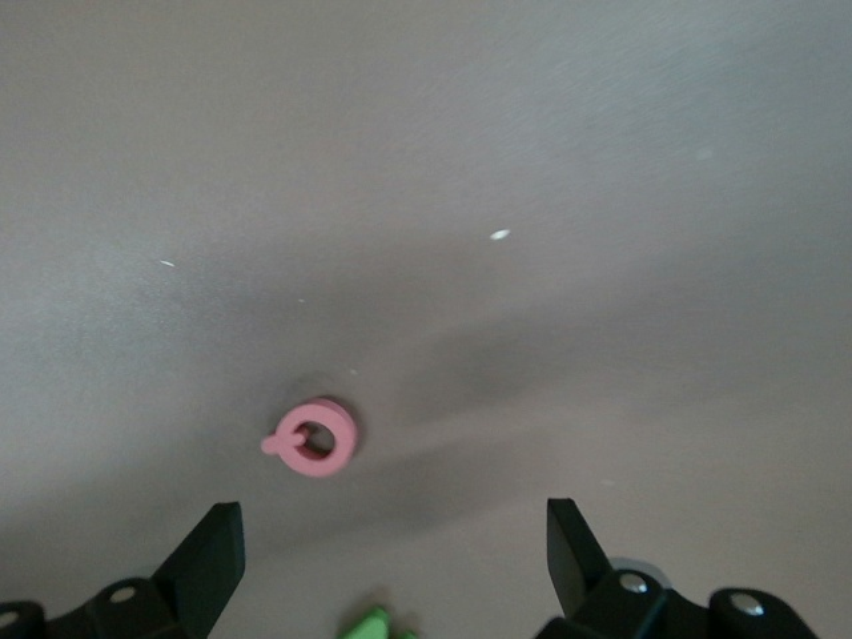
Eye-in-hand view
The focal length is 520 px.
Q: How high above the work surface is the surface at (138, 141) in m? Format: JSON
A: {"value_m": 0.000}
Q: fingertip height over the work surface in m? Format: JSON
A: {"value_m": 0.057}
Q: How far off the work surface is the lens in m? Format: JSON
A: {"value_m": 0.204}
